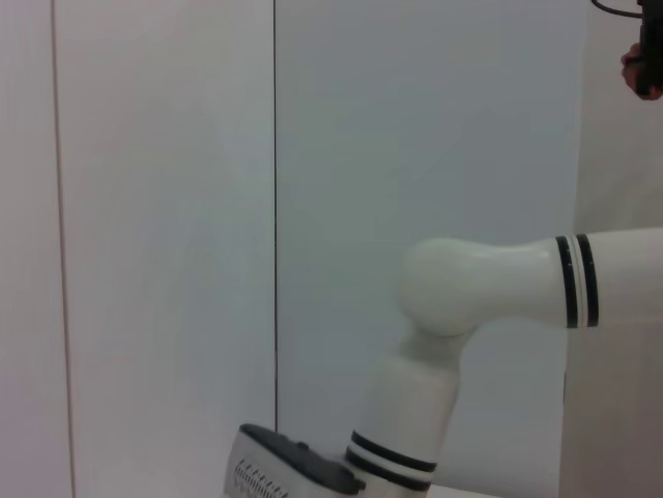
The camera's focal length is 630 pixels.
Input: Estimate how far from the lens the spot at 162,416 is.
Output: 651 mm
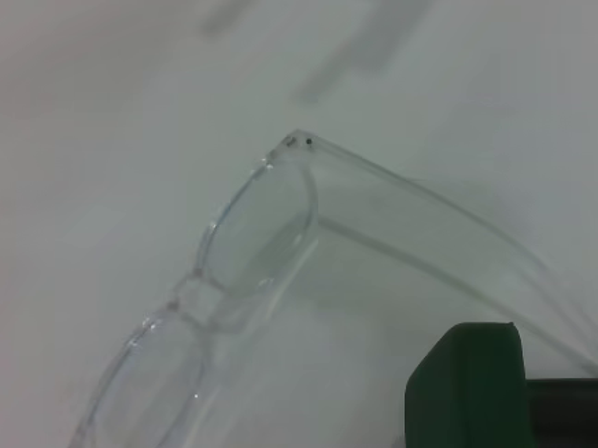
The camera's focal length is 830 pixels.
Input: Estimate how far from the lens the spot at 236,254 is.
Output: 422 mm
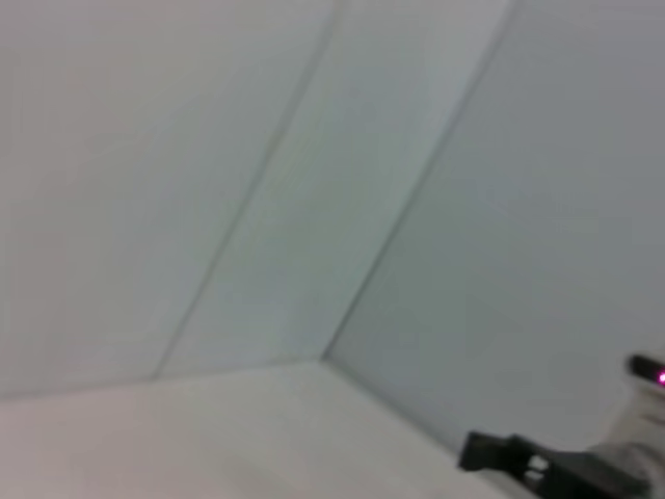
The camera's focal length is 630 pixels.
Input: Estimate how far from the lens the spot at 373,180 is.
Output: 809 mm
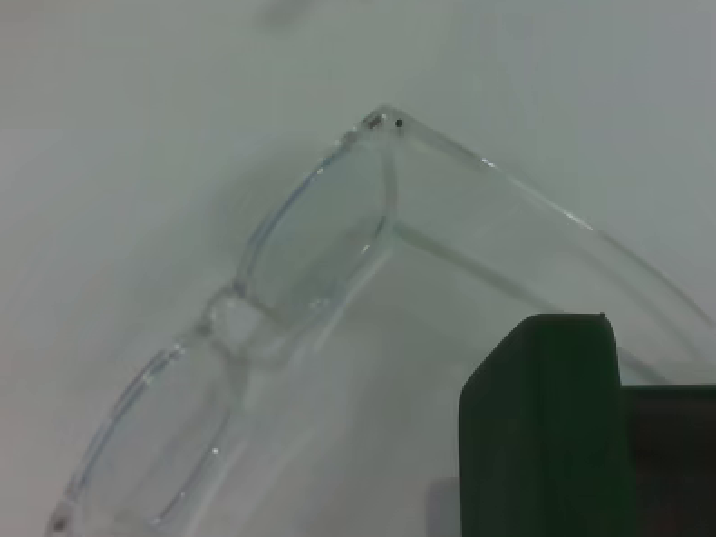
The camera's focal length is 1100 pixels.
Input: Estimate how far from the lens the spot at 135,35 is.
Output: 467 mm
